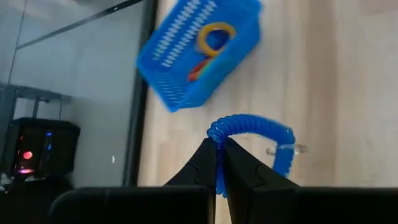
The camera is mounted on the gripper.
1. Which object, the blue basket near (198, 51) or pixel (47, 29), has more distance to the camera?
pixel (47, 29)
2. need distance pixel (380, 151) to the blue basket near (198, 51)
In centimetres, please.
24
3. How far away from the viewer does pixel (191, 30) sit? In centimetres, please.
30
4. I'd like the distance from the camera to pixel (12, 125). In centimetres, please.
174
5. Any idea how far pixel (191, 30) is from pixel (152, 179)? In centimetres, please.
24
